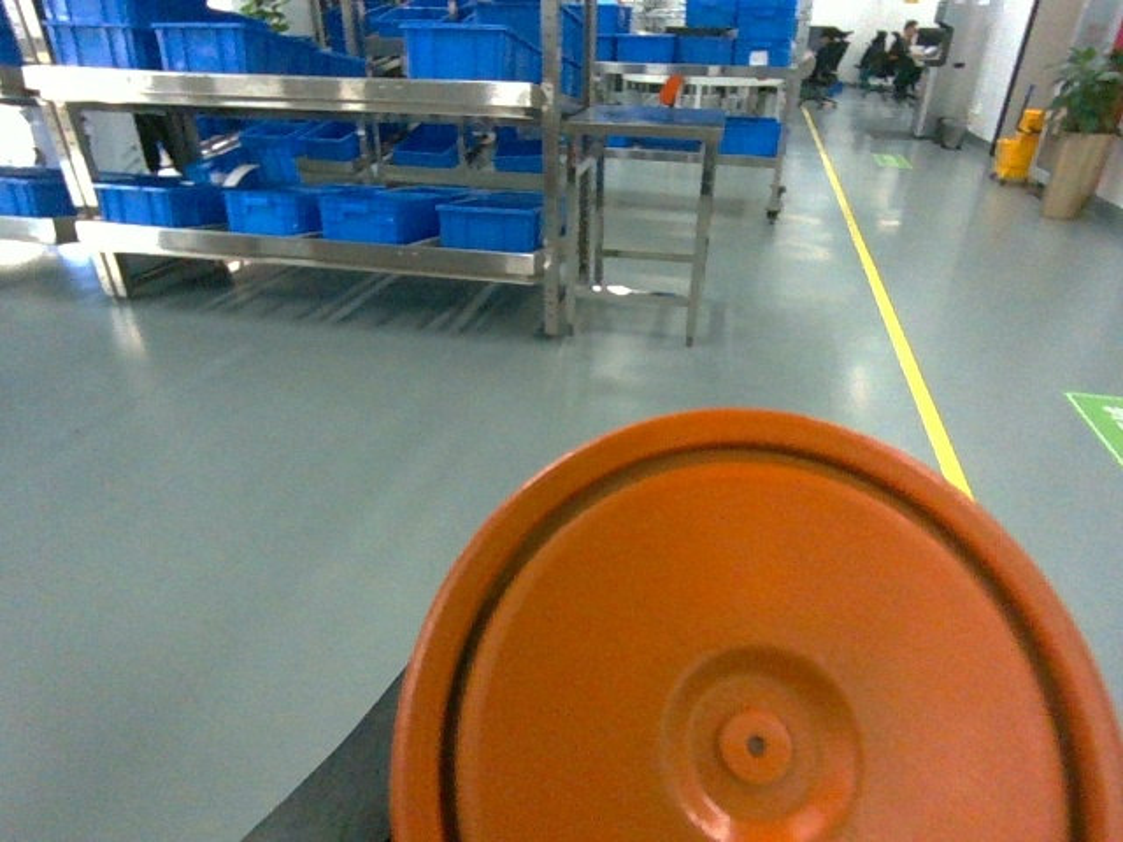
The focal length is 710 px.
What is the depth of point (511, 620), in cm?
8.6
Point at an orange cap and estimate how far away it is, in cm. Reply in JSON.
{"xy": [757, 649], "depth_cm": 8.4}
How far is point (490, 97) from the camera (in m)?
2.179
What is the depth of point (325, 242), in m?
2.560
